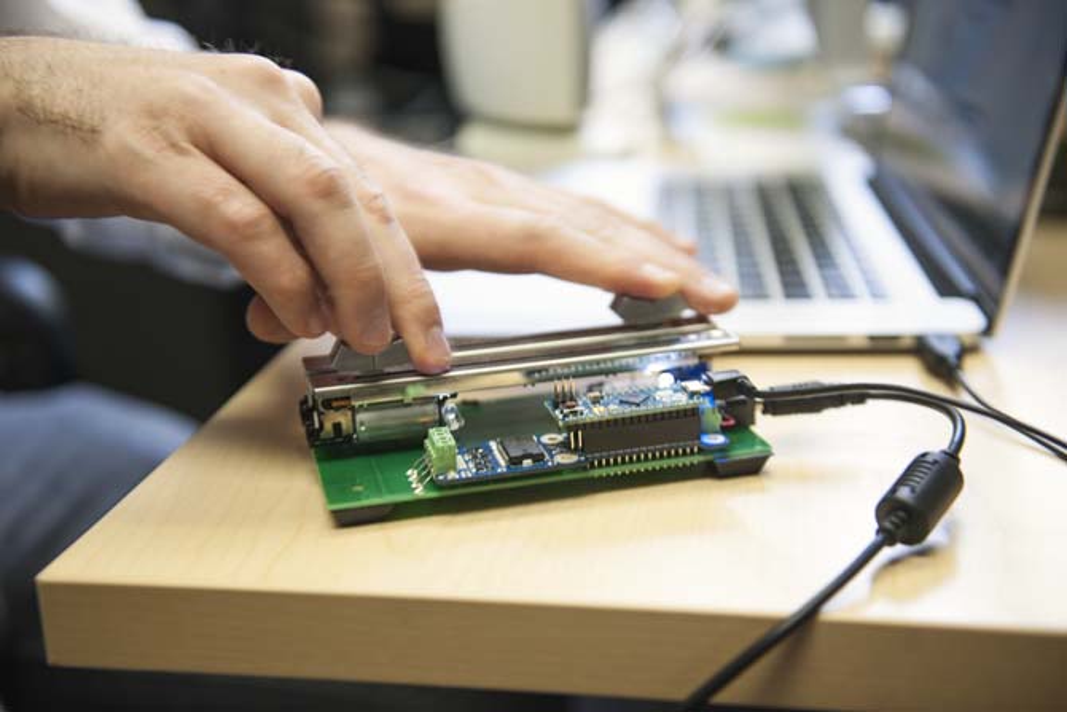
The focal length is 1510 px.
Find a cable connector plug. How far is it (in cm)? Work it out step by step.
Pixel: (806, 399)
Opposite edges: (763, 400), (865, 397)
Span in the image = sqrt((865 - 763)**2 + (400 - 397)**2) = 102 px
Physical span ~ 3.5 cm
Depth = focal length * physical span / span in the image = 1510 * 3.5 / 102 = 51.8 cm
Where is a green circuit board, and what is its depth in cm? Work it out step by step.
Pixel: (496, 421)
Opposite edges: (320, 478), (769, 449)
Span in the image = sqrt((769 - 320)**2 + (478 - 449)**2) = 450 px
Physical span ~ 14.9 cm
Depth = focal length * physical span / span in the image = 1510 * 14.9 / 450 = 50.0 cm
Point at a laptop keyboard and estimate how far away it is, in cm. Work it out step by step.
Pixel: (771, 236)
Opposite edges: (661, 191), (883, 285)
Span in the image = sqrt((883 - 661)**2 + (285 - 191)**2) = 241 px
Physical span ~ 11.7 cm
Depth = focal length * physical span / span in the image = 1510 * 11.7 / 241 = 73.3 cm
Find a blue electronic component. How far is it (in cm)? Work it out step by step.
Pixel: (510, 459)
Opposite edges: (433, 477), (582, 454)
Span in the image = sqrt((582 - 433)**2 + (477 - 454)**2) = 151 px
Physical span ~ 4.9 cm
Depth = focal length * physical span / span in the image = 1510 * 4.9 / 151 = 49.0 cm
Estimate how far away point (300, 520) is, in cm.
48.1
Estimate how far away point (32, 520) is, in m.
0.755
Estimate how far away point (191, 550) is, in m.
0.464
